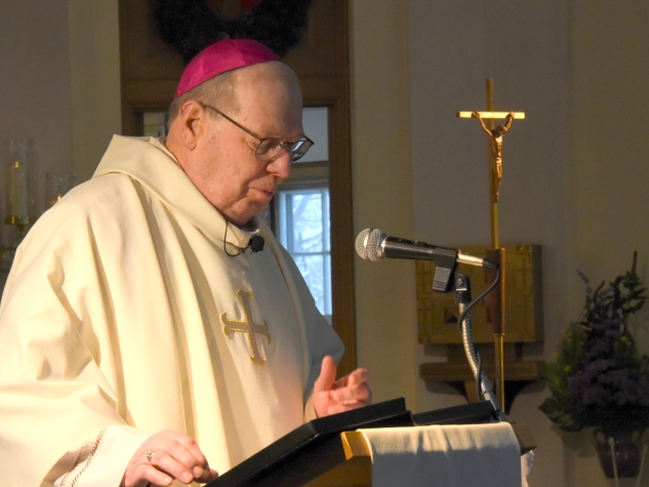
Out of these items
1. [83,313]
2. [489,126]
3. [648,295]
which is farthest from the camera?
[648,295]

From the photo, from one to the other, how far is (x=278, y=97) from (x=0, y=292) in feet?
21.7

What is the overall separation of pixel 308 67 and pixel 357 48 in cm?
47

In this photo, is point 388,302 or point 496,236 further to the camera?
point 388,302

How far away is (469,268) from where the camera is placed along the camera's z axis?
36.7ft

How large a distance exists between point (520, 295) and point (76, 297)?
6.60 metres

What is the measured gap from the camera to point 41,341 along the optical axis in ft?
14.8

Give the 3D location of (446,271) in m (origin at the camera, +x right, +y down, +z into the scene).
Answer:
(0.30, 0.07, 5.18)

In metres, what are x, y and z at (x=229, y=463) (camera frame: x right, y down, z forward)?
(-0.22, 0.52, 5.00)

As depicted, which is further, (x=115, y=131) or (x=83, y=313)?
(x=115, y=131)

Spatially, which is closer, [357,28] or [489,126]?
[489,126]

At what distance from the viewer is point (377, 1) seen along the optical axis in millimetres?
12331

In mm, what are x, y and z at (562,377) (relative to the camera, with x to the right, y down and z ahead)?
(1191, 673, 10655)

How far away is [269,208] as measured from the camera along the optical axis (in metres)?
17.9

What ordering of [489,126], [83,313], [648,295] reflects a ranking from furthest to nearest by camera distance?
[648,295], [489,126], [83,313]

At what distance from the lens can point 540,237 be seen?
1147 cm

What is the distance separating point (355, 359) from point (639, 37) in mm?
2443

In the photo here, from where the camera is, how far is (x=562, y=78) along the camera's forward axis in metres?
11.5

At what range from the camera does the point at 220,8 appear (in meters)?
12.5

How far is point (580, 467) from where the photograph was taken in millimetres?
11486

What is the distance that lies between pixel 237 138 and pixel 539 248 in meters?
6.09

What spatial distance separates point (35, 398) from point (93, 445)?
0.29 metres

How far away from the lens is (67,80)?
1233cm
